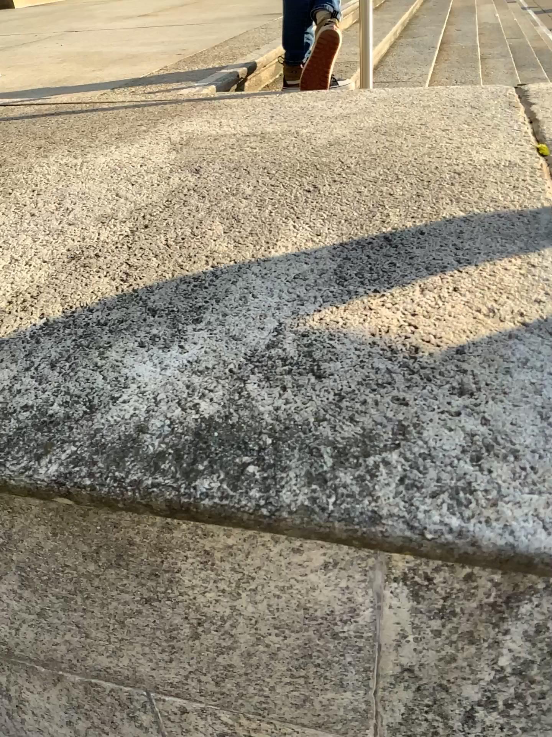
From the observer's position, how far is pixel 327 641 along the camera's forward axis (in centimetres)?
70

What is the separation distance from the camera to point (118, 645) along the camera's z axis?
2.75 feet

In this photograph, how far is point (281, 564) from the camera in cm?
63

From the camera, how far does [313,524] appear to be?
418 mm

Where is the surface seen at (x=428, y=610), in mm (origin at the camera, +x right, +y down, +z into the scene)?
(158, 256, 625)

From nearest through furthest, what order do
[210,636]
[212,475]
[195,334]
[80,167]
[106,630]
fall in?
[212,475]
[195,334]
[210,636]
[106,630]
[80,167]

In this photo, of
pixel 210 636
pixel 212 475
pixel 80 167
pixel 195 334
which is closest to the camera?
pixel 212 475

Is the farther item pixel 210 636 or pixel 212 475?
pixel 210 636

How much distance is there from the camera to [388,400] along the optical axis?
1.64 ft

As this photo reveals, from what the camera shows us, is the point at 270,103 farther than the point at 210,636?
Yes

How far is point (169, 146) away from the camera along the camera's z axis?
1.16 meters

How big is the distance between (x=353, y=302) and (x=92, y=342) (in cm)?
27

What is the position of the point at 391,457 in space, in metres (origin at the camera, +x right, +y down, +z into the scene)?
(0.09, 0.07, 0.45)

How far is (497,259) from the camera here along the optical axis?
2.22 feet

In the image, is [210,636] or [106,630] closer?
[210,636]

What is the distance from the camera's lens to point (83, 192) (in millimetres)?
974

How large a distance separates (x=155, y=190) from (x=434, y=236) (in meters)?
0.45

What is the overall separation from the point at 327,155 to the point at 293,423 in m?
0.66

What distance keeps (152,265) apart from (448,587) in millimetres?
483

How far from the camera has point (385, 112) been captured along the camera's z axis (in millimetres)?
1298

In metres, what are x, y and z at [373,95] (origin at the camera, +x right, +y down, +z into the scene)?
(0.24, -0.65, 1.50)

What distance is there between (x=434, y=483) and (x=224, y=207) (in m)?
0.56

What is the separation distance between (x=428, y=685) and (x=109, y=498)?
0.47 m
